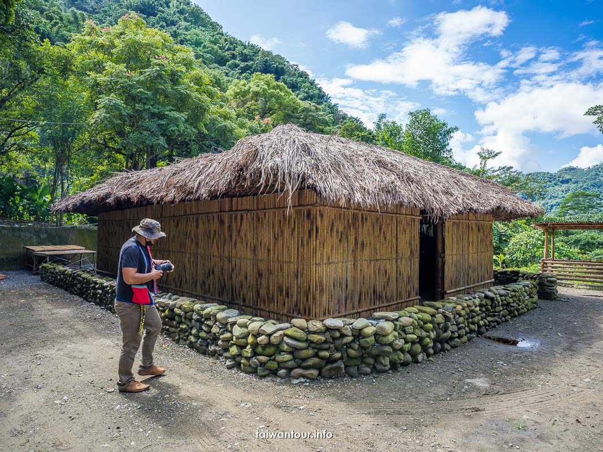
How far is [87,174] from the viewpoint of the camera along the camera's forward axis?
1664 cm

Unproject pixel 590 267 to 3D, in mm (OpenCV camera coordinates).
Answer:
(9824, 1410, 11891)

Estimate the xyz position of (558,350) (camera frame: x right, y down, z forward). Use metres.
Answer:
(4.16, 2.01, 5.67)

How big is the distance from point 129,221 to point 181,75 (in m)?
8.38

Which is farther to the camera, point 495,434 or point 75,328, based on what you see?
point 75,328

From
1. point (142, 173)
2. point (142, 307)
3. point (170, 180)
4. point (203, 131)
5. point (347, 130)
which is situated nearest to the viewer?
point (142, 307)

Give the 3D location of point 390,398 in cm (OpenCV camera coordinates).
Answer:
(95, 186, 373)

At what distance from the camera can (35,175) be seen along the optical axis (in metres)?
19.7

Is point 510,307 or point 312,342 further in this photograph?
point 510,307

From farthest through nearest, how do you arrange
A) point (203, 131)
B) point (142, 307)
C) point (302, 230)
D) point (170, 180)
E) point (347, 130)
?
point (347, 130) > point (203, 131) > point (170, 180) > point (302, 230) > point (142, 307)

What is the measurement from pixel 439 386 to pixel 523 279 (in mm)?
7608

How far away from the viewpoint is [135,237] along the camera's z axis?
381 cm

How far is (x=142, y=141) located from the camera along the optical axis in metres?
13.1

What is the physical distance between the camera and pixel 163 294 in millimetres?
6264

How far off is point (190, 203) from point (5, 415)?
13.2ft

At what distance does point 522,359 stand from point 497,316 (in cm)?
210

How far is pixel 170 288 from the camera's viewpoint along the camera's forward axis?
7.06 m

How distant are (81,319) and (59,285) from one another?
13.4 ft

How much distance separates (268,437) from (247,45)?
5563 centimetres

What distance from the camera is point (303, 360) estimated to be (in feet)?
13.6

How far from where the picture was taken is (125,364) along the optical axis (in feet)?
11.9

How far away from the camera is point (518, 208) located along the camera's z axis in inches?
314

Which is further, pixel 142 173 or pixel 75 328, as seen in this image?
pixel 142 173
